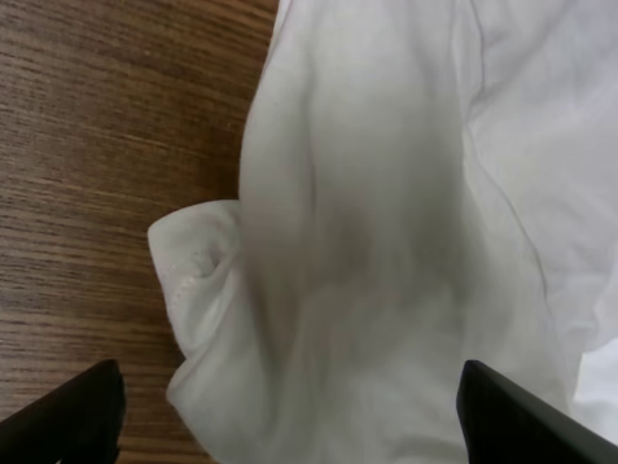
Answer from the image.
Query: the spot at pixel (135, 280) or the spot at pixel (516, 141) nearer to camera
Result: the spot at pixel (135, 280)
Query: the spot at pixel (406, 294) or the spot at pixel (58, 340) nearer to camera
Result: the spot at pixel (58, 340)
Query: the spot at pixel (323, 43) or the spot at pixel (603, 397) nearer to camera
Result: the spot at pixel (323, 43)
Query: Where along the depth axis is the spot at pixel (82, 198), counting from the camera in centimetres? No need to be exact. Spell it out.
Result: ten centimetres
